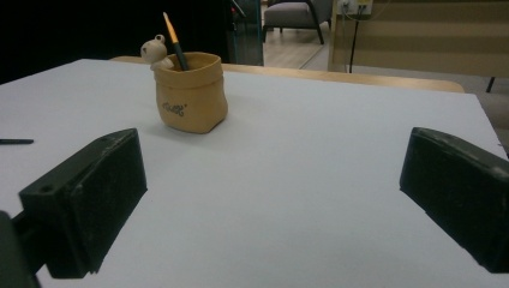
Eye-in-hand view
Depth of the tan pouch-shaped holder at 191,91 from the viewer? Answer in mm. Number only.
279
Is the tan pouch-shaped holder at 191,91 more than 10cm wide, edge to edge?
Nope.
